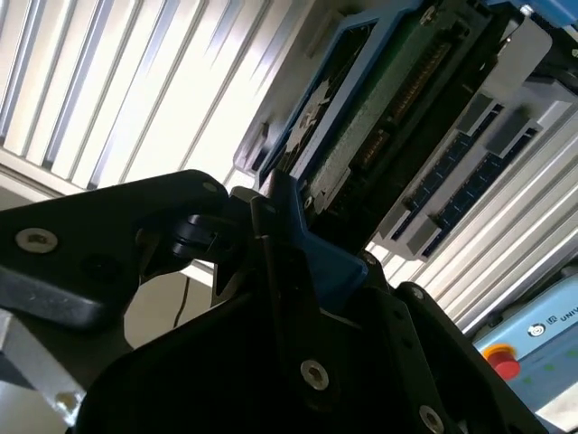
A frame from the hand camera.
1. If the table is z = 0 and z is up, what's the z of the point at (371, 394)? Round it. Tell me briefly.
Its height is 25cm.
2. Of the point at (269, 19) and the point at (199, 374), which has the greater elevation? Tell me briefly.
The point at (199, 374) is higher.
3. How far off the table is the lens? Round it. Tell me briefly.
It's 30cm up.
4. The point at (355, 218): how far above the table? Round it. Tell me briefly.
It's 19cm up.
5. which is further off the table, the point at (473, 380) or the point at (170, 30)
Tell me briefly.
It's the point at (473, 380).
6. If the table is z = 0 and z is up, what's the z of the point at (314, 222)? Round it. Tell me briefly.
Its height is 19cm.
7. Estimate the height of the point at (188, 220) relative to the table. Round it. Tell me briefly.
It's 21cm up.
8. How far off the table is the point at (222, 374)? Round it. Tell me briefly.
Its height is 26cm.
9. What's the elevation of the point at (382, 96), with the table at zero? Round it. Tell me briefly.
It's 18cm up.
